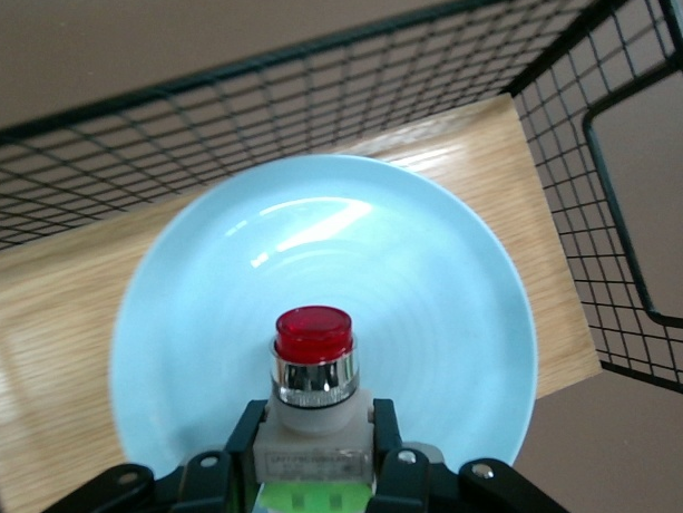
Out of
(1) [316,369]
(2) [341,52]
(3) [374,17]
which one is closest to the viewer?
(1) [316,369]

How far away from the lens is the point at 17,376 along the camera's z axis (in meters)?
0.19

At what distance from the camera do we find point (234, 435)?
133 millimetres

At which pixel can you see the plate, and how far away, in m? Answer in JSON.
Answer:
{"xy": [433, 279], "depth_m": 0.212}

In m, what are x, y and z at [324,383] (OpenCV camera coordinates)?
(-0.005, 0.035, 0.120)

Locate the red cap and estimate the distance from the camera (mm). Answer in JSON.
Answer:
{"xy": [313, 334], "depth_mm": 122}

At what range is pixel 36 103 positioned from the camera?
0.35m

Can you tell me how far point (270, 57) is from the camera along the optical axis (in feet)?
0.38

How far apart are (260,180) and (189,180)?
31mm

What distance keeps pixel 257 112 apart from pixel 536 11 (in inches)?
4.26

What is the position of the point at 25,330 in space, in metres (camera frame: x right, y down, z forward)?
(-0.143, 0.033, 0.195)

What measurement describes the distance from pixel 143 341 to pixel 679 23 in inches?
9.08

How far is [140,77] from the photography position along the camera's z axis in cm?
35.8

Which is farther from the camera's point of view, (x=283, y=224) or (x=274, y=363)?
(x=283, y=224)

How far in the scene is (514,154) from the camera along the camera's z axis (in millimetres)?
224

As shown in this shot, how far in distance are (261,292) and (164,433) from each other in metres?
0.07

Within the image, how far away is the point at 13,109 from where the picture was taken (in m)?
0.35

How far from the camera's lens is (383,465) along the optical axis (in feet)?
0.37

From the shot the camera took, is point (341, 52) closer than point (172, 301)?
Yes
